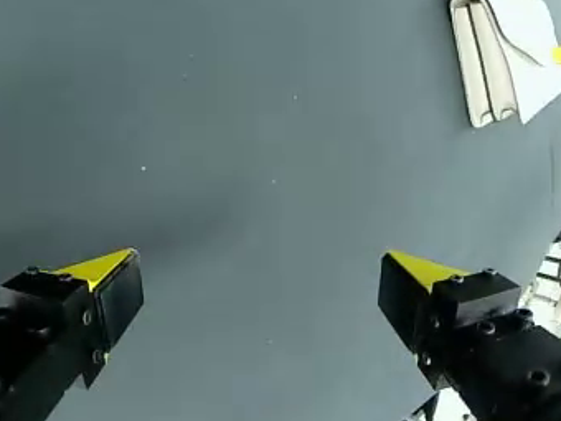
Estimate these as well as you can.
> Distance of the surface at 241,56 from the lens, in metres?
around 0.195 m
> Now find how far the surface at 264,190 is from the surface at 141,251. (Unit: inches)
around 3.3 in
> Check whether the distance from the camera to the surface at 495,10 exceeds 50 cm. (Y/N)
N
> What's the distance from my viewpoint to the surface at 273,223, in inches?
around 9.0 in
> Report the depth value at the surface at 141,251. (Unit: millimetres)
around 192 mm
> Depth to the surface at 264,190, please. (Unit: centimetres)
around 22.0 cm
